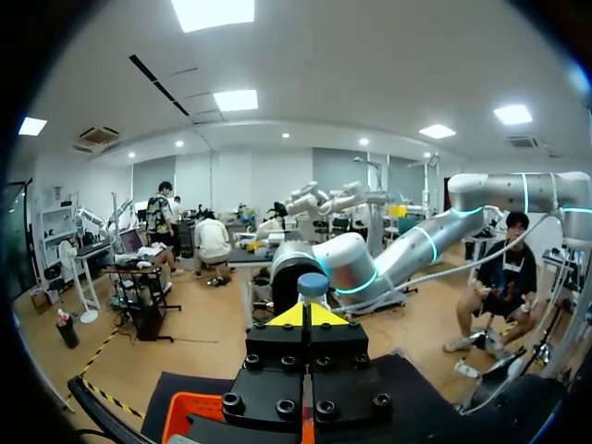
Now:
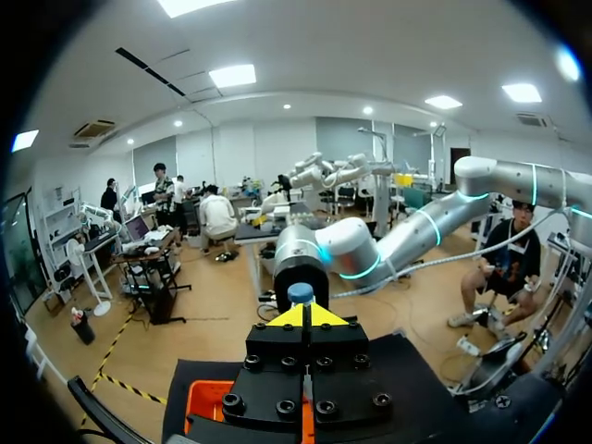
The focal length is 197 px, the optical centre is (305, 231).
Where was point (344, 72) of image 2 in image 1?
[342, 102]
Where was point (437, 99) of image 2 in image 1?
[431, 129]
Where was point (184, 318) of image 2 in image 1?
[172, 338]
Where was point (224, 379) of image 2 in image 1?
[210, 394]
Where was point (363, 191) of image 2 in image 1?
[358, 222]
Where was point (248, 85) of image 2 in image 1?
[249, 111]
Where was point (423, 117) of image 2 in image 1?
[417, 147]
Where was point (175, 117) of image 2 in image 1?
[177, 136]
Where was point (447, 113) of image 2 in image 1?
[440, 142]
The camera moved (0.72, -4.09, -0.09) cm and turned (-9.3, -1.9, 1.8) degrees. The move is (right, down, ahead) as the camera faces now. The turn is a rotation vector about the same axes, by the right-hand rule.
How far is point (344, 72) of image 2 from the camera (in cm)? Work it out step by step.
Same point in image 1: (342, 102)
Lens distortion: too large to triangulate
Depth ≈ 211.0 cm
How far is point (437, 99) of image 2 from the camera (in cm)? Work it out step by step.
Same point in image 1: (431, 129)
Lens distortion: too large to triangulate
Depth ≈ 231.0 cm
